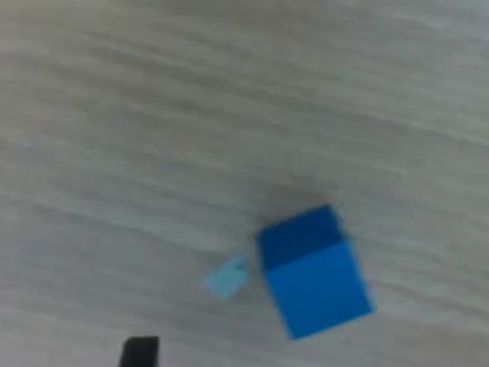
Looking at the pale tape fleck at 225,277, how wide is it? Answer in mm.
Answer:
10 mm
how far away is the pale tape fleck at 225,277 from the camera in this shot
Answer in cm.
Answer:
22.0 cm
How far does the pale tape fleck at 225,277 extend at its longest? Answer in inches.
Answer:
0.6 in
